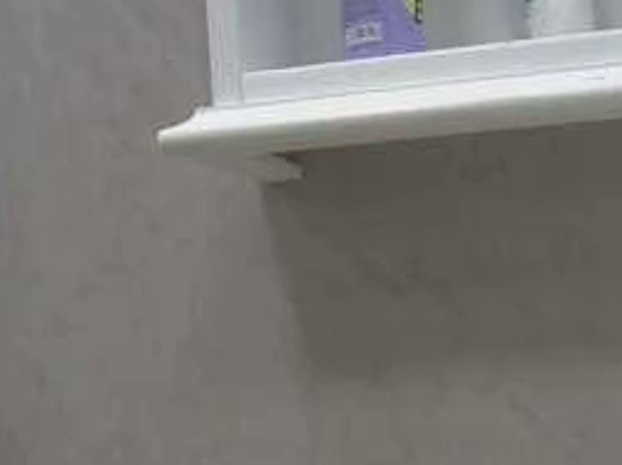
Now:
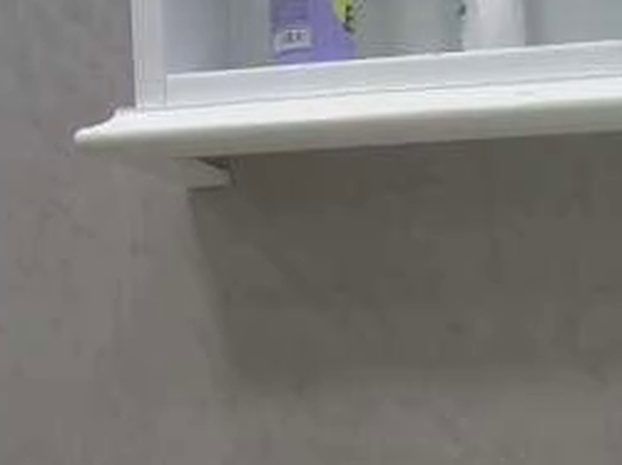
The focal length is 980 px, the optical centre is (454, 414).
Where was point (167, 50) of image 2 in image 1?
[242, 49]
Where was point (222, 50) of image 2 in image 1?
[295, 47]
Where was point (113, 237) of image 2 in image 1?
[189, 233]
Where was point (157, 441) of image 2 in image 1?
[237, 431]
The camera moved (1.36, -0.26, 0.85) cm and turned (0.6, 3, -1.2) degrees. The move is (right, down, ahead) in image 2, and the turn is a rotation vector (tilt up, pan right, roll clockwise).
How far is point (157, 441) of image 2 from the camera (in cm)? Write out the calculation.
Match in image 1: (237, 431)
Lens distortion: small
With the camera's turn undone = (237, 431) rotated by (-0.6, -3, 1.2) degrees = (182, 436)
Shift in x = 182 - 157 = 25 px
Pixels from centre = 182 - 454 = -272 px
Depth = (focal length · move right - pixels from centre · move ahead) / shift = (980 · 1.36 - (-272) · 0.85) / 25 = (1332.8 - (-231.2)) / 25 = 1564 / 25 = 62.6 cm
